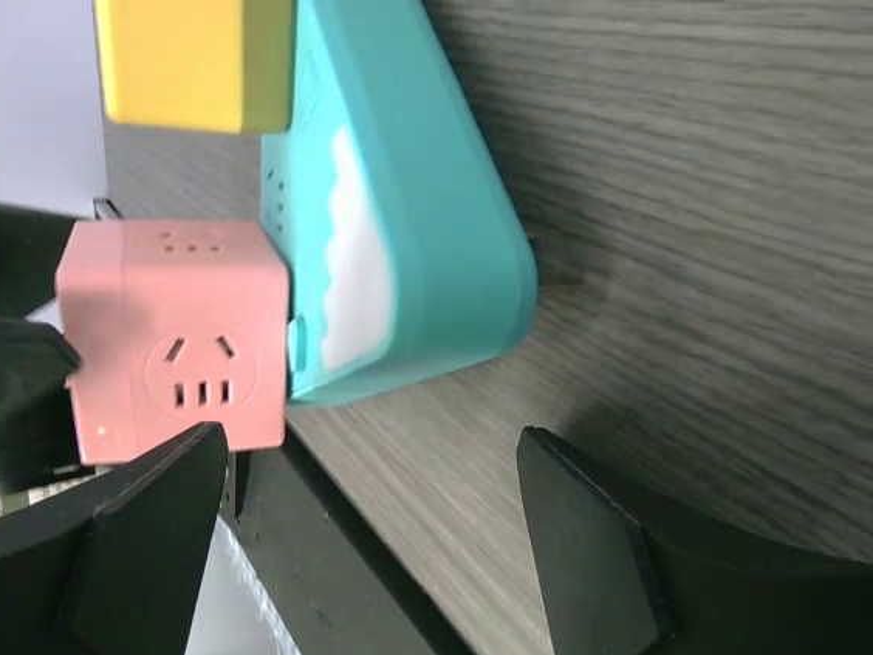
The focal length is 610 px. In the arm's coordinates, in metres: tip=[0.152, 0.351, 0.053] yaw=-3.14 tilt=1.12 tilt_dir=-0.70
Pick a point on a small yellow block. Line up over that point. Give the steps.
Small yellow block: pixel (183, 62)
Spot straight below the gripper: (490, 416)
Error right in the picture ≈ -0.038 m
Error up in the picture ≈ 0.090 m
Picture right, in the arm's axes = (cos(yaw), sin(yaw)) = (cos(-3.14), sin(-3.14)) = (-1.000, -0.002)
Picture up, in the arm's axes = (-sin(yaw), cos(yaw)) = (0.002, -1.000)
Move = error right × picture right + error up × picture up = -0.038 × (-1.000, -0.002) + 0.090 × (0.002, -1.000) = (0.038, -0.090) m
New position = tip + move = (0.152, 0.351) + (0.038, -0.090) = (0.190, 0.261) m
Length of the move = √(0.038² + (-0.090)²) = 0.098 m
Lined up already (within 0.02 m)? 0.098 ≥ 0.02, so no
